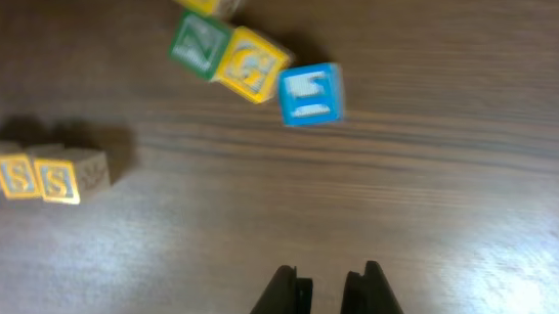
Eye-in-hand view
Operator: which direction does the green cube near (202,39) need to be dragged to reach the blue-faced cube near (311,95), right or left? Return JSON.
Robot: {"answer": "right"}
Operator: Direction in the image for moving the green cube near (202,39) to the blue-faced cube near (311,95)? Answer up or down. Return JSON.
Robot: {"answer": "down"}
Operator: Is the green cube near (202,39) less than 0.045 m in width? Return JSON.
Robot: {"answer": true}
